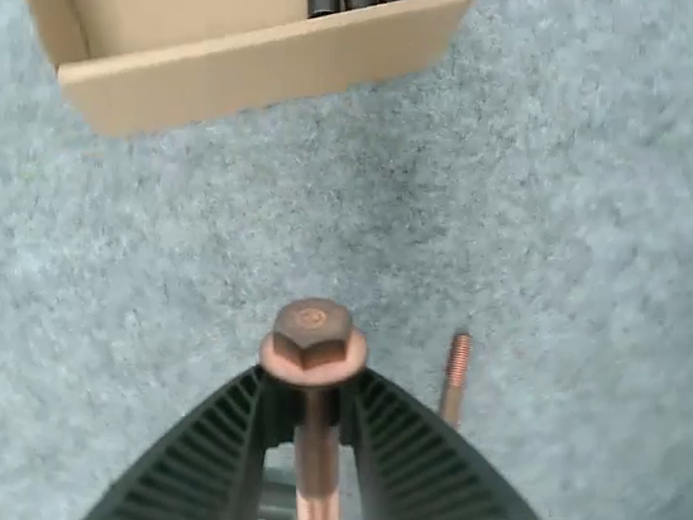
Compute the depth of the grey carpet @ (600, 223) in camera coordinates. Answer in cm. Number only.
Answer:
32.8
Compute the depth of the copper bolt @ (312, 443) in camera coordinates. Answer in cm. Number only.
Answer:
12.5
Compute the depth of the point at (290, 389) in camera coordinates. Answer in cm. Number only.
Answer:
11.8
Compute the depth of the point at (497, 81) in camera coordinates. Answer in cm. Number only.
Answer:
33.5
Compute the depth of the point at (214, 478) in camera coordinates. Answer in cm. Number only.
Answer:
9.1
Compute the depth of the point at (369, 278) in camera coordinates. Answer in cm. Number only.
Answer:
30.9
